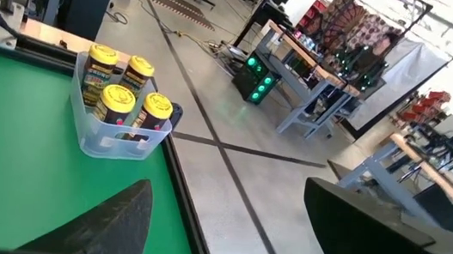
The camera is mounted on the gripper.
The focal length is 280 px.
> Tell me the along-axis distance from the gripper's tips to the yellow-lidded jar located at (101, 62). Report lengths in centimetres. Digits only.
40.0
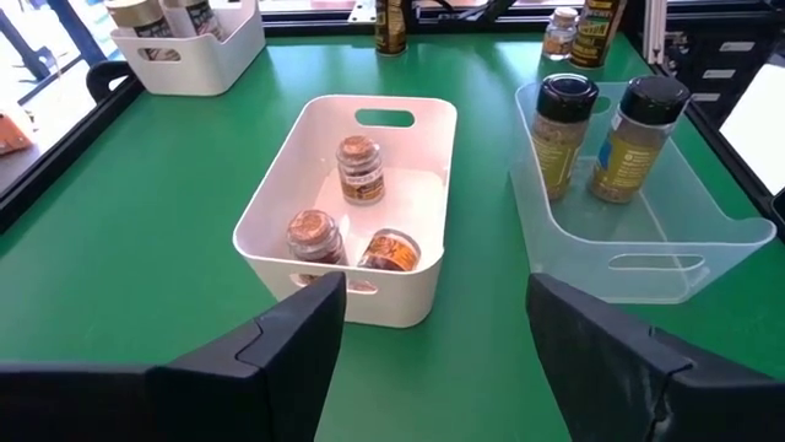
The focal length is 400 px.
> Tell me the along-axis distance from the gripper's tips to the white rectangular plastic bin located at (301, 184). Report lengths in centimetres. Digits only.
24.7
